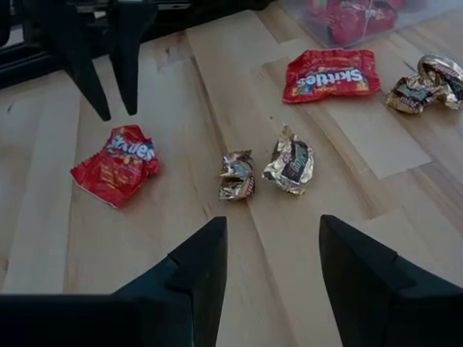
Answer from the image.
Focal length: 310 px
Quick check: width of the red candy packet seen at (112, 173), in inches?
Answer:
approx. 2.6 inches
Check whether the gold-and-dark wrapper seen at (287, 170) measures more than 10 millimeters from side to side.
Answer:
yes
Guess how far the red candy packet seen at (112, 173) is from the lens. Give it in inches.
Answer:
approx. 10.1 inches
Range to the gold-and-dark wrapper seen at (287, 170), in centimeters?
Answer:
approx. 21.8 centimeters
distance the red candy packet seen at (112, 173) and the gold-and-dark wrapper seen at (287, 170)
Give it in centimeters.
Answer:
approx. 14.2 centimeters
